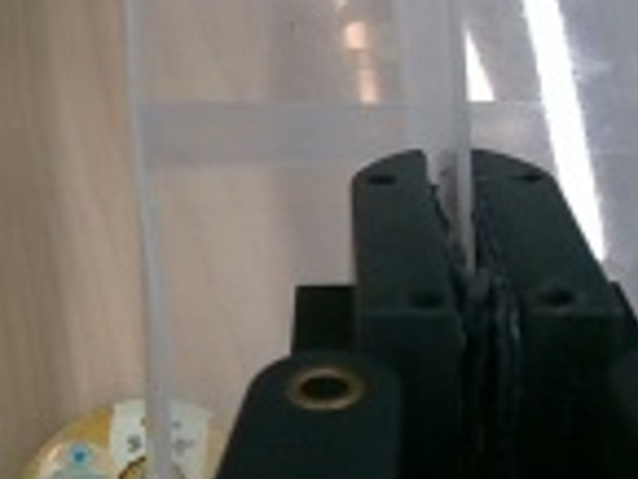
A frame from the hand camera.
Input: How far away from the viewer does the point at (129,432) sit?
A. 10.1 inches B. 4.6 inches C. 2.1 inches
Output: A. 10.1 inches
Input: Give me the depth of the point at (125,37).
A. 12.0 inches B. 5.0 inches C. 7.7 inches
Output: A. 12.0 inches
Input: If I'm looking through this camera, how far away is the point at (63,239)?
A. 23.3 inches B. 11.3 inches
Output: B. 11.3 inches
